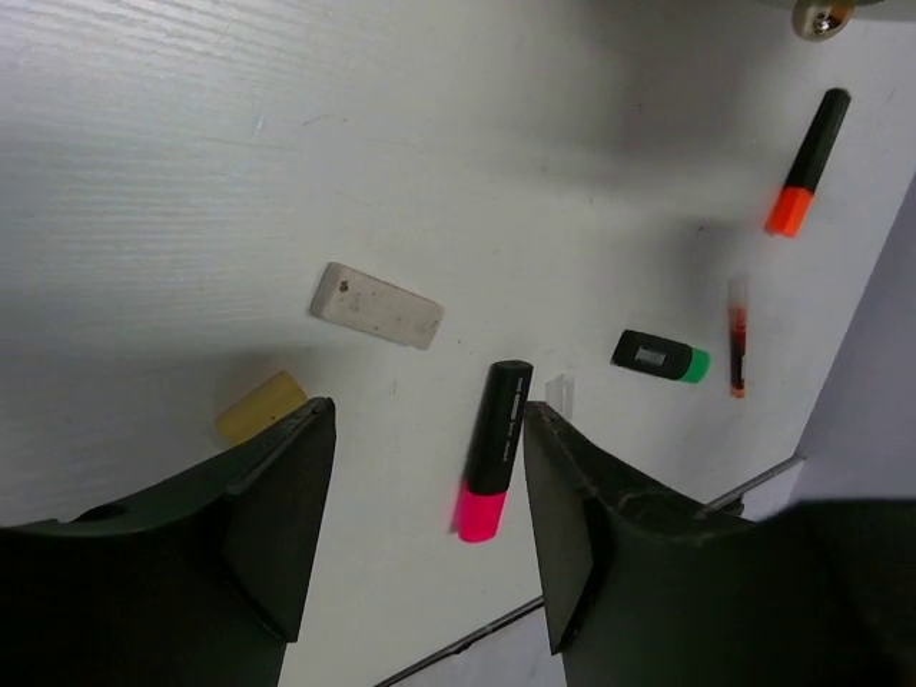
Q: Width of the pink-ended black marker @ (497, 432) greater than 10 millimeters? (Y/N)
A: Y
Q: Width of the white eraser greater than 9 millimeters? (Y/N)
A: Y
Q: Compute the depth of the pink-ended black marker @ (497, 432) in camera coordinates.
A: 293 millimeters
Q: I need to know which is nearer the camera, the white eraser or the orange-ended marker @ (787, 218).
A: The white eraser
